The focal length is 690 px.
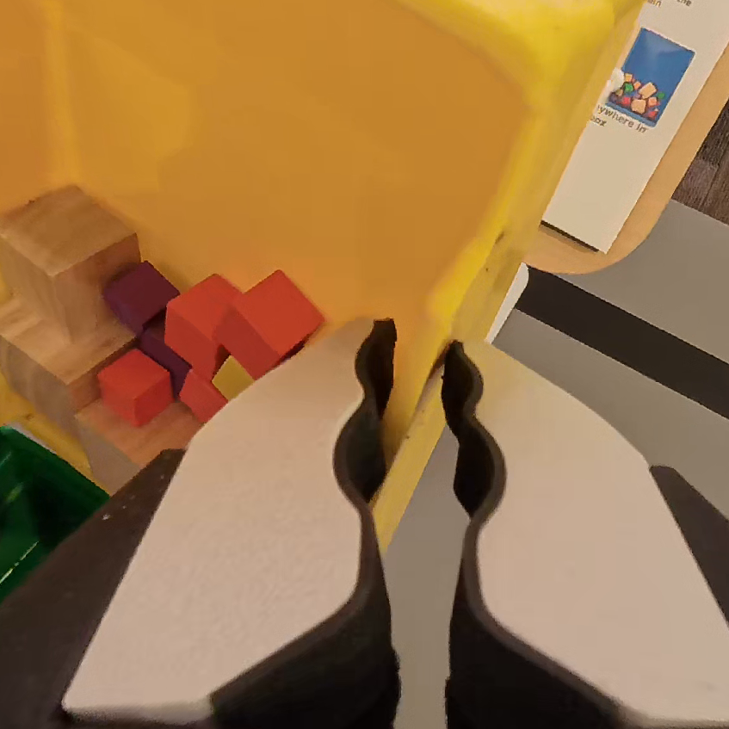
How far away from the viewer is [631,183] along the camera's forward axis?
342mm

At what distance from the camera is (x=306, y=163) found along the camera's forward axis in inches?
8.07

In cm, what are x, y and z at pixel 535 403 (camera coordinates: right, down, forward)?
(2.6, 0.6, 10.2)

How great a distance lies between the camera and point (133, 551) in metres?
0.080

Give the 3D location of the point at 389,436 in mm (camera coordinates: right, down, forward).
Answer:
(6, 14, 132)

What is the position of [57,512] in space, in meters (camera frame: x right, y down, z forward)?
(-0.178, 0.089, 0.424)

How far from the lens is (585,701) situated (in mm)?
62

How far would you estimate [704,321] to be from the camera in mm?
541

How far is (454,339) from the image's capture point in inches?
4.70

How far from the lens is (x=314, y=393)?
0.106 m

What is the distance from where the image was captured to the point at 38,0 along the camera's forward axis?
231 millimetres

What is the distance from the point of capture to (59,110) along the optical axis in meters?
0.255
